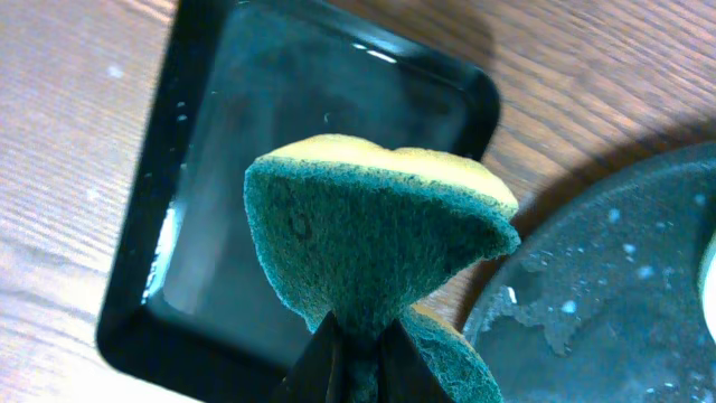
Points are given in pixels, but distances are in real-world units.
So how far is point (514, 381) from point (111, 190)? 33.2 cm
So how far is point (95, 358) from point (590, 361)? 39.2 cm
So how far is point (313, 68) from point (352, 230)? 18.4 cm
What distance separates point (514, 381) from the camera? 27.6 cm
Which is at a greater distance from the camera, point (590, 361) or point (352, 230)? point (590, 361)
